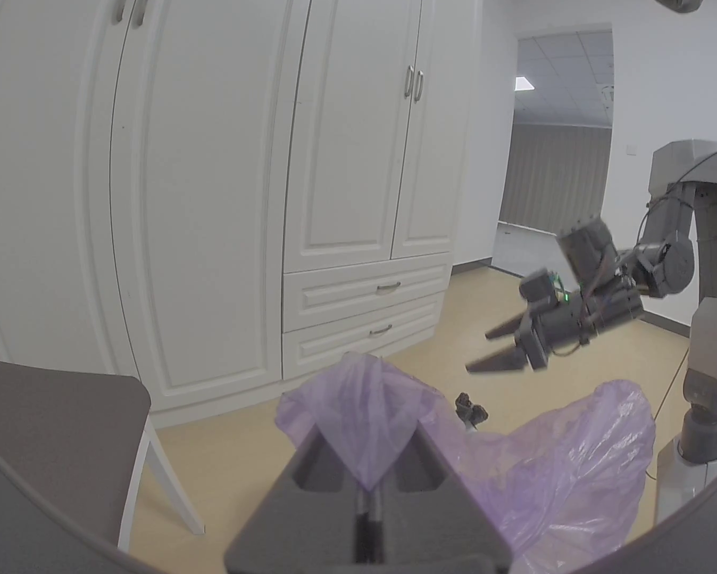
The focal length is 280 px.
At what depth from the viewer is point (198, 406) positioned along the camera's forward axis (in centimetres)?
72.6

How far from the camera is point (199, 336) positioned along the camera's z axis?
651 millimetres

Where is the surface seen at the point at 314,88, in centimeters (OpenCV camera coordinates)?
(-11.6, -49.0, 57.4)

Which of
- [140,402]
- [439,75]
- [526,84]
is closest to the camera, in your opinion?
[140,402]

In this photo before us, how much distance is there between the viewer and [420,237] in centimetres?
102.5

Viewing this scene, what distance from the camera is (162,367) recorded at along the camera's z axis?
0.617 m

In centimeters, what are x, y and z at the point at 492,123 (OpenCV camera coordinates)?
(121.8, -144.1, 203.7)

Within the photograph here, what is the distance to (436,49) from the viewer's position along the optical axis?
0.729 m

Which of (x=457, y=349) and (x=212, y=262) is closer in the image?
(x=212, y=262)

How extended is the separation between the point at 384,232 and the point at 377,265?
0.114 m

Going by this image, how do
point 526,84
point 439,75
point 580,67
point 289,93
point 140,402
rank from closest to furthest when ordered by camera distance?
point 140,402, point 289,93, point 439,75, point 580,67, point 526,84

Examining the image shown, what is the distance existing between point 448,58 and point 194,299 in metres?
1.152

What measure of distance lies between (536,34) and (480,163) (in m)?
1.579

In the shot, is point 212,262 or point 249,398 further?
point 249,398

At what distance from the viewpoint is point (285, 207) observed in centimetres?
66.4

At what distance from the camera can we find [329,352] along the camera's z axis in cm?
95.3

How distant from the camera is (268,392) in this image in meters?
0.866

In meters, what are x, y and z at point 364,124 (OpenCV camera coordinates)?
(0.015, -0.461, 0.700)

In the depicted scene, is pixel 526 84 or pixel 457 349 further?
pixel 526 84

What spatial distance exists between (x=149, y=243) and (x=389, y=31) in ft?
2.860

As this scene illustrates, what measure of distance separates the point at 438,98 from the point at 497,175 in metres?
1.919

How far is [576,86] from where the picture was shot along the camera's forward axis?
3082 millimetres

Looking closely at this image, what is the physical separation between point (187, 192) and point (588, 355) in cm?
186.3
